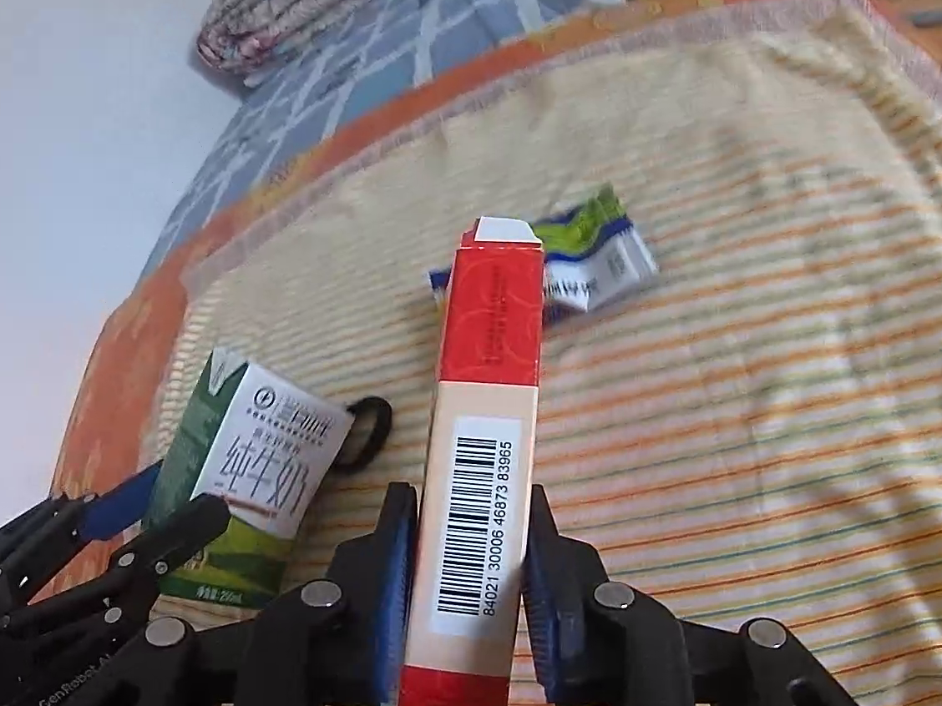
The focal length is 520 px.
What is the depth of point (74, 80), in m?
0.796
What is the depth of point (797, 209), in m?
0.176
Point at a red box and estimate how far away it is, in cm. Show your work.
Pixel: (479, 492)
Endpoints: (421, 519), (526, 531)
Size in the image = sqrt((526 - 421)^2 + (531 - 519)^2) = 106 px
Actual size: about 2.1 cm
Distance = focal length * actual size / size in the image = 520 * 2.1 / 106 = 10.3 cm
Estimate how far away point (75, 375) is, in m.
0.772
